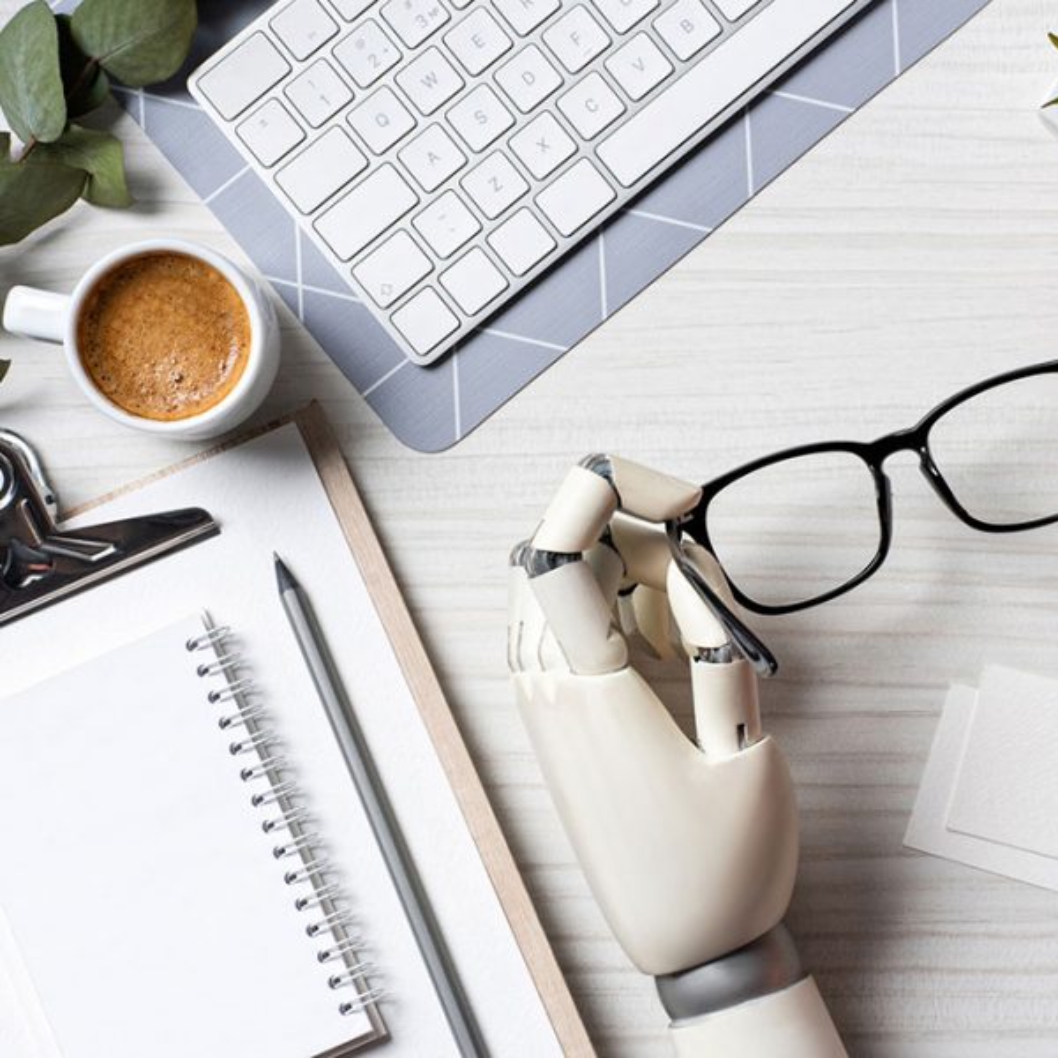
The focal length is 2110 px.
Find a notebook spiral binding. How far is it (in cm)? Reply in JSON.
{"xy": [284, 820], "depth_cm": 60.1}
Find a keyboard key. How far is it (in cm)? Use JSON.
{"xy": [365, 212], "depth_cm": 61.1}
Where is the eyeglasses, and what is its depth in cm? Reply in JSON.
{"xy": [963, 464], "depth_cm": 61.8}
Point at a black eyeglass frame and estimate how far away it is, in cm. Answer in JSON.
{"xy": [931, 476], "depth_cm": 59.9}
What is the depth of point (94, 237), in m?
0.62
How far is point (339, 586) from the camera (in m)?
0.61
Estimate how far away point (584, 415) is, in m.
0.61
